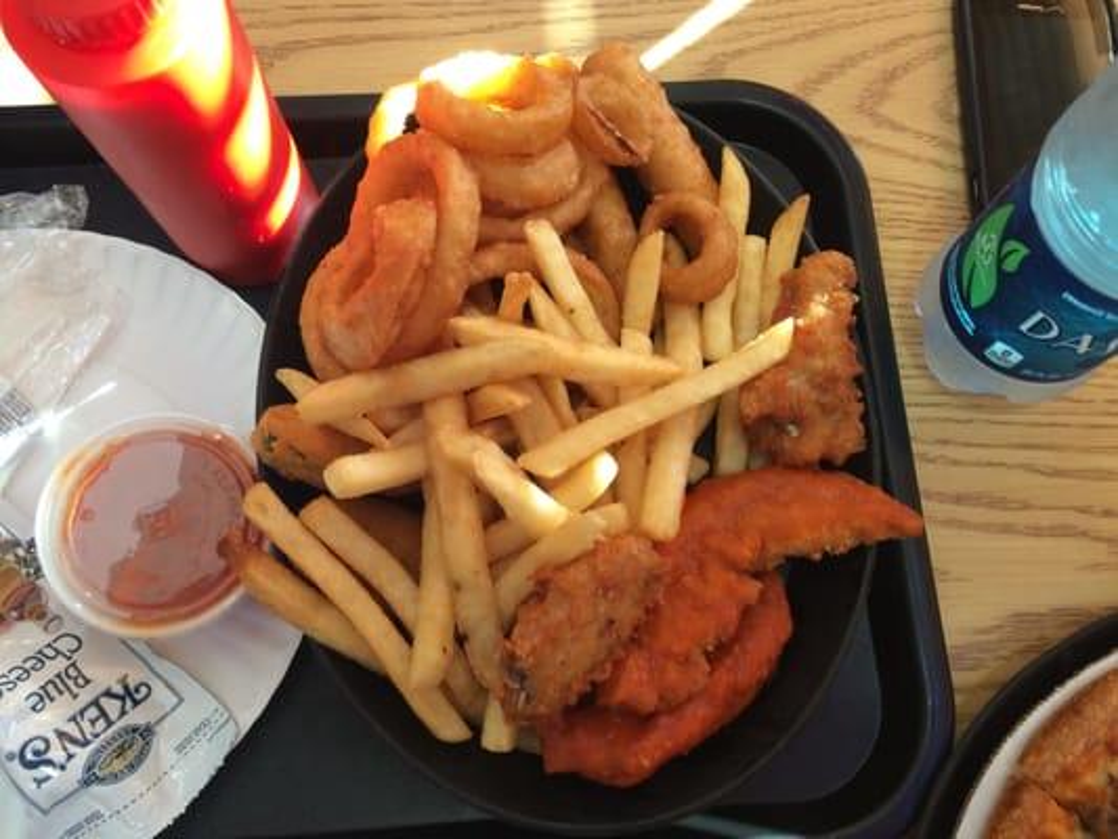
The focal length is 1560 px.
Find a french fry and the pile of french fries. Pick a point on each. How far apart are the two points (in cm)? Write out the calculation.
French fry: at (464, 544), depth ≈ 49.9 cm
Pile of french fries: at (514, 460), depth ≈ 52.2 cm
Gap across the image ≈ 3.0 cm
Depth gap = 52.2 - 49.9 = 2.3 cm
Straight-line distance = √(gap across the image² + depth gap²) = √(3.0² + 2.3²) = 3.8 cm
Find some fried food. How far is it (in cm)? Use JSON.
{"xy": [728, 561], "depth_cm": 50.6}
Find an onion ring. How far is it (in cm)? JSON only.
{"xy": [449, 235], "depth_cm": 50.3}
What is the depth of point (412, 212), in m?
0.495
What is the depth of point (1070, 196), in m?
0.545
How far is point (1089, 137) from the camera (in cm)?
55.7
